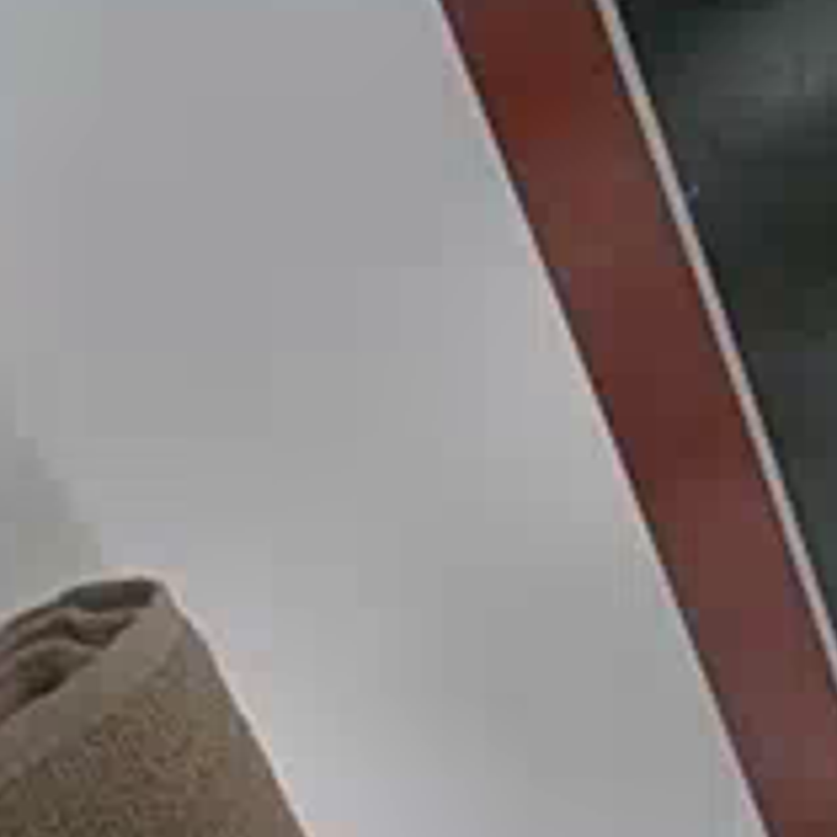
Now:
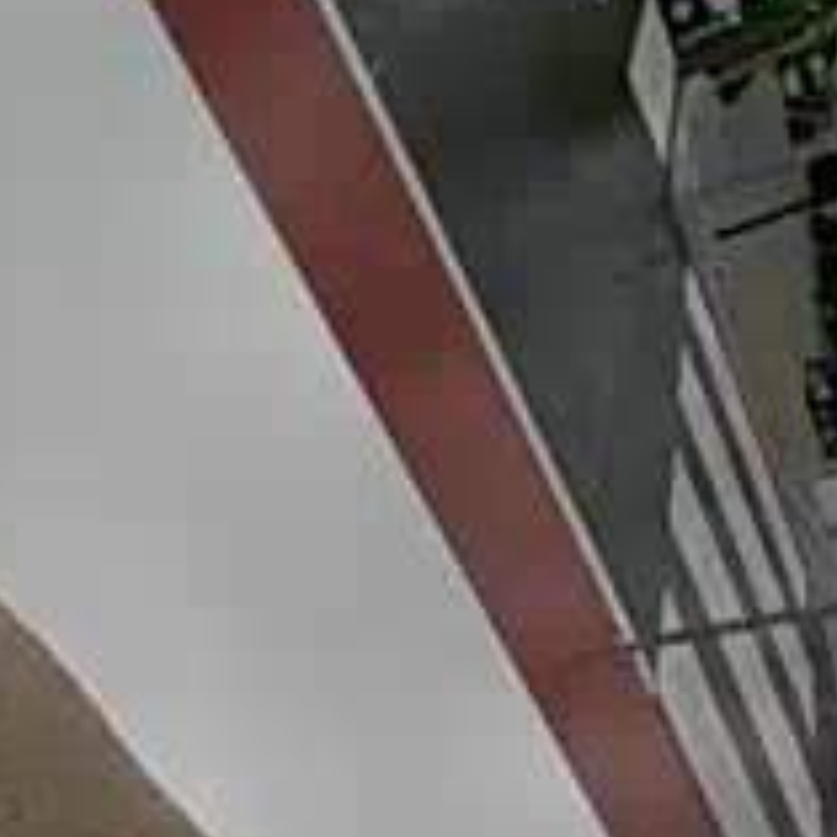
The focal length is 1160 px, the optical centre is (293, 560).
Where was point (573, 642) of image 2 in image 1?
[826, 808]
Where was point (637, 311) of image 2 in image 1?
out of view
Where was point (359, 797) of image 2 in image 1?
out of view
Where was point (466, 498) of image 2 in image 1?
[727, 638]
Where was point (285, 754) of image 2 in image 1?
out of view
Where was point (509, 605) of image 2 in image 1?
[758, 757]
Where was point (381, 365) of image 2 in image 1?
[655, 490]
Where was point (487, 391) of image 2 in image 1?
[765, 530]
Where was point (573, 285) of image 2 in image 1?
out of view
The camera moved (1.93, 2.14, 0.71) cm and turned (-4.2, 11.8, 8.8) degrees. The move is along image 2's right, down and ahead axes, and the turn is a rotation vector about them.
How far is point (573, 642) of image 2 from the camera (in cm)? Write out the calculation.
Same point in image 1: (826, 808)
Lens distortion: small
Corrected for the turn = (826, 808) rotated by (4.2, -11.8, -8.8) degrees = (577, 646)
Disparity in x = 577 - 573 = 4 px, too small to triangulate
Estimated depth ≈ 324.5 cm
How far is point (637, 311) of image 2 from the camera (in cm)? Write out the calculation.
Same point in image 1: out of view, so can't triangulate
Estimated depth ≈ 482.8 cm
